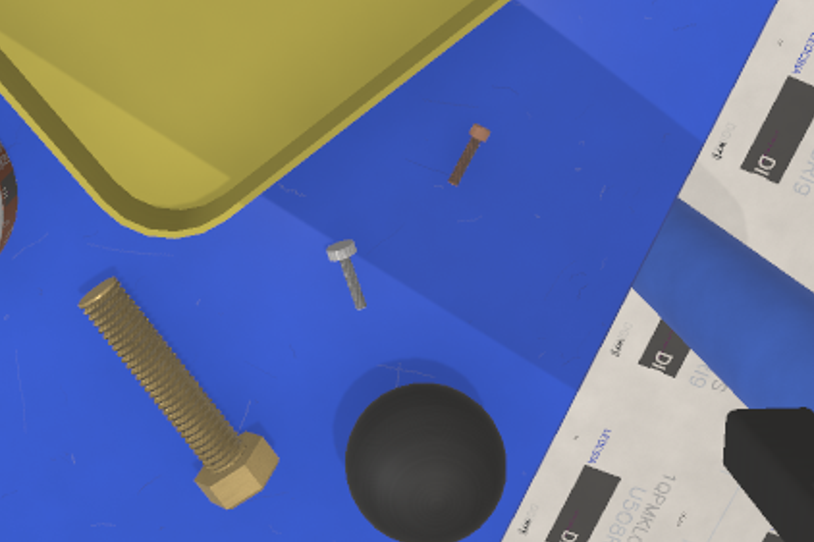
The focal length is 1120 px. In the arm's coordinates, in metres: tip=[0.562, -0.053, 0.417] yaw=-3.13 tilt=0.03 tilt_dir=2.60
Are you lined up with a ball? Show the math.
Ball: at (425, 465)
Where the gripper would land: (279, 68)
Gap right in the image ≈ 0.051 m
Gap up in the image ≈ -0.147 m
Image right, in the arm's axes = (cos(yaw), sin(yaw)) = (cos(-3.13), sin(-3.13)) = (-1.000, -0.012)
Image up, in the arm's axes = (-sin(yaw), cos(yaw)) = (0.012, -1.000)
Move = gap right × image right + gap up × image up = 0.051 × (-1.000, -0.012) + (-0.147) × (0.012, -1.000) = (-0.053, 0.146) m
Goal = tip + move = (0.562, -0.053) + (-0.053, 0.146) = (0.509, 0.093) m
Distance to move = √((-0.053)² + 0.146²) = 0.155 m
Lined up (within 0.02 m)? 0.155 ≥ 0.02, so no
